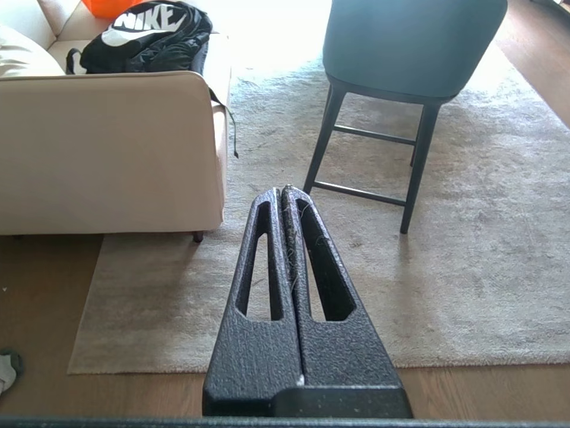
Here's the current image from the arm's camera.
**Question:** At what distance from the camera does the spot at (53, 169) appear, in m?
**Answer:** Approx. 0.916m.

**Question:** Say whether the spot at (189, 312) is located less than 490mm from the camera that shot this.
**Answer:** Nope.

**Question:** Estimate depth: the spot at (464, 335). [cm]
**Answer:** Approx. 115.3cm.

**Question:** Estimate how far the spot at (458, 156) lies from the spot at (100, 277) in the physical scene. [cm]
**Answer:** Approx. 145.4cm.

